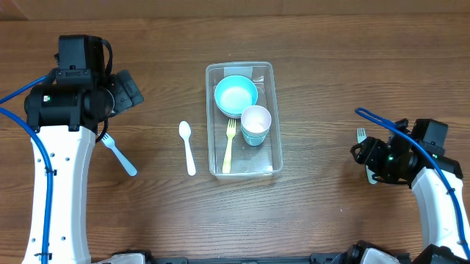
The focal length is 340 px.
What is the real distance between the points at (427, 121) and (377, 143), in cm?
11.5
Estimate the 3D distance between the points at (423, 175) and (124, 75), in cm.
55.7
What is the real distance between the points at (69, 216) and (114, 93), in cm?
27.1
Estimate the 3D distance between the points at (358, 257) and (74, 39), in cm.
66.6
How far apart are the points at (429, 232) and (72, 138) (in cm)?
50.7
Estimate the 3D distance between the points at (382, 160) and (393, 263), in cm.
23.0
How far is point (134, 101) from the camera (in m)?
0.631
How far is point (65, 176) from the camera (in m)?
0.400
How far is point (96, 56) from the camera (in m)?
0.500
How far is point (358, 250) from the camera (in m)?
0.707
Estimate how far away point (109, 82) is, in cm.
60.0
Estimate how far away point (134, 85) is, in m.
0.628
